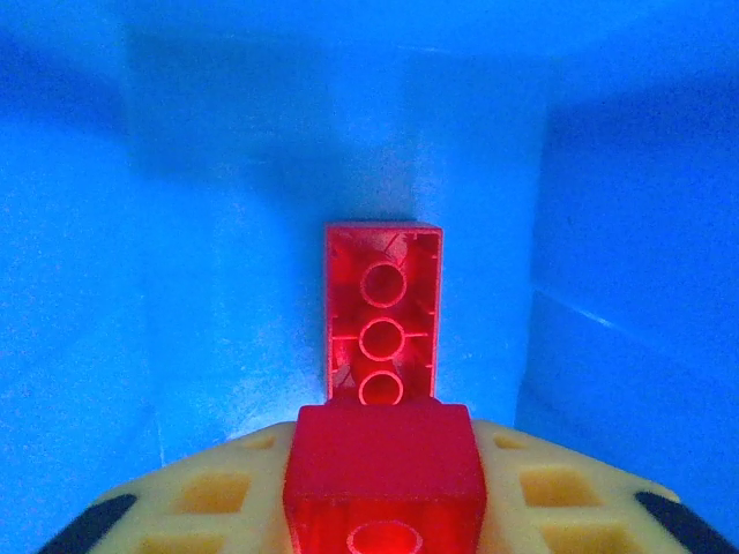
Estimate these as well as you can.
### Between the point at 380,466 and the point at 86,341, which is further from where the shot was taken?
the point at 86,341

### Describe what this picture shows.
A gripper with yellow fingers holds a red toy brick inside a blue container, with another red brick lying upside down beyond it.

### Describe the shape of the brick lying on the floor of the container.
It is a rectangular block with a hollow underside that has round tubes in it.

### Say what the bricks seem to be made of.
They seem to be made of hard, shiny plastic.

